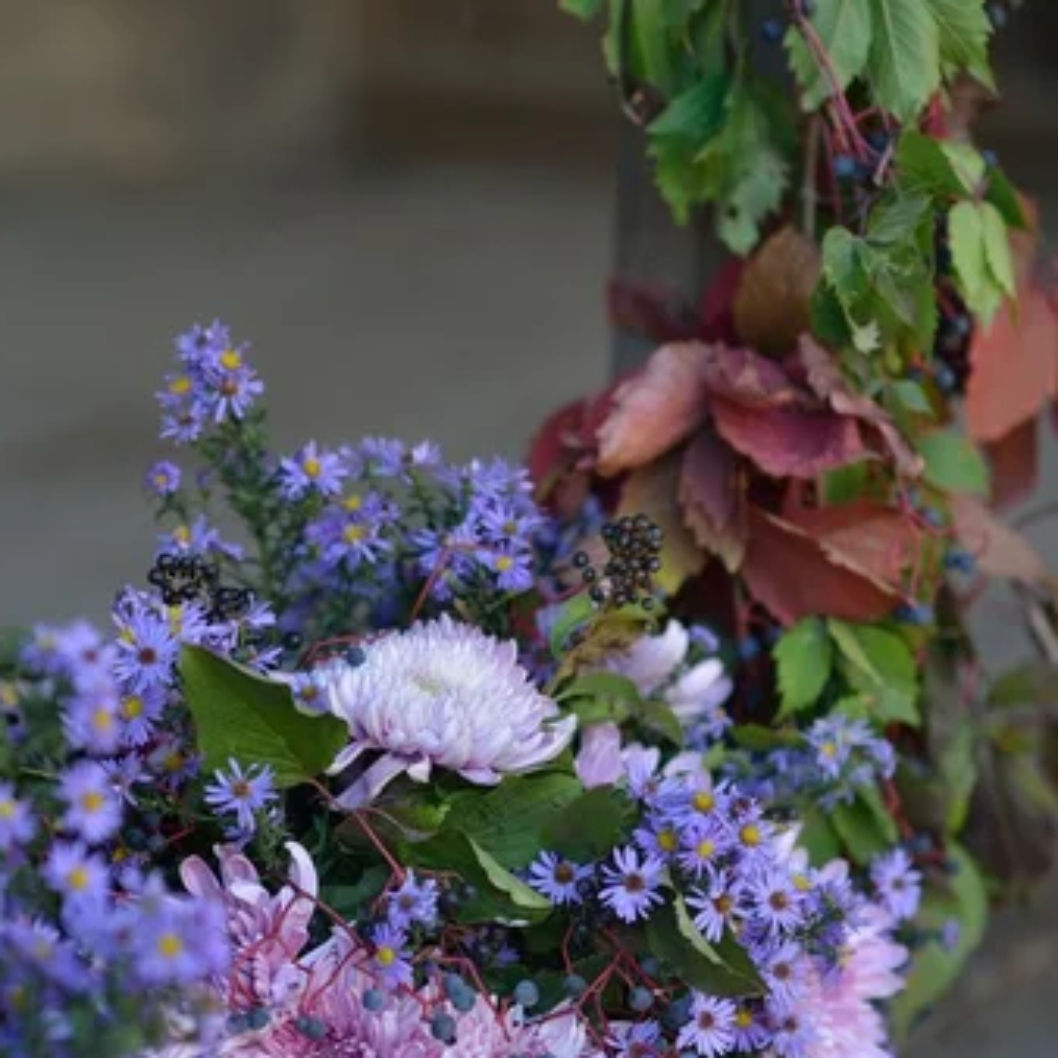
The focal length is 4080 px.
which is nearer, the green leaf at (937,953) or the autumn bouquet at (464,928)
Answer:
The autumn bouquet.
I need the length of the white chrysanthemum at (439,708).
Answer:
It measures roughly 0.09 m.
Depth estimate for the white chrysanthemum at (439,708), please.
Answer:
Estimated at 1.39 m.
